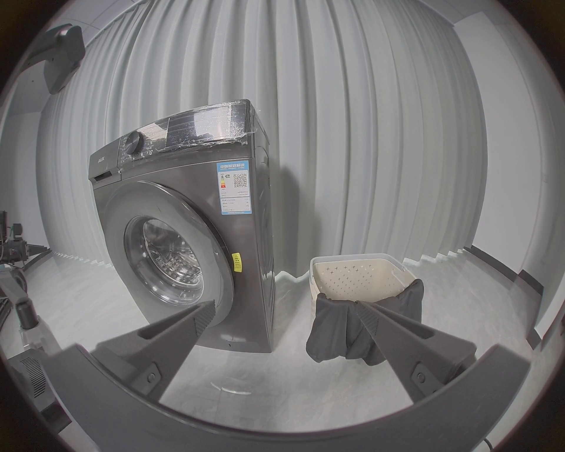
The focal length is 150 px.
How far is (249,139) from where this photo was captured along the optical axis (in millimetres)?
275

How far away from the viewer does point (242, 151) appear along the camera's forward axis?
0.281 meters

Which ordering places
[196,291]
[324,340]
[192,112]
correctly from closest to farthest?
[192,112], [324,340], [196,291]

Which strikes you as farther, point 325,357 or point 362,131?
point 362,131

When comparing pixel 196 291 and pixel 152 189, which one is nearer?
pixel 152 189

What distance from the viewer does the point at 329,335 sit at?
1.280 ft

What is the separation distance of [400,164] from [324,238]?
70.7 cm

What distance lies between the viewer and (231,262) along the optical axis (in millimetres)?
366

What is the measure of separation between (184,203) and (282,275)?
887 millimetres

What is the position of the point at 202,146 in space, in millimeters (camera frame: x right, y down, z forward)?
(-164, -163, 269)

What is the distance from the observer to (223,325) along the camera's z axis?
45.7 centimetres

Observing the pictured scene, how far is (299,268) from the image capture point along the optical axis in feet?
3.270

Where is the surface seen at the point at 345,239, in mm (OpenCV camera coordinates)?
(432, 95, 1008)

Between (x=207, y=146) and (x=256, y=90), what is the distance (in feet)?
2.149

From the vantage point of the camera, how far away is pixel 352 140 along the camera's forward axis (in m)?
0.798

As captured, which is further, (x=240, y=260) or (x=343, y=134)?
(x=343, y=134)

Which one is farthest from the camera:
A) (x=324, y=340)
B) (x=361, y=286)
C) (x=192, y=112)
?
(x=361, y=286)

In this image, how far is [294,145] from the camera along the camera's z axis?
0.763m

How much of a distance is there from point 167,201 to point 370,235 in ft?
3.742

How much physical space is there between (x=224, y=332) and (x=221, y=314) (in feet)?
0.600

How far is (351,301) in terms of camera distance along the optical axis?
0.392m

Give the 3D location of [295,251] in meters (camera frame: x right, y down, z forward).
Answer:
(0.080, 0.161, 0.954)

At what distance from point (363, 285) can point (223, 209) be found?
70.9 cm
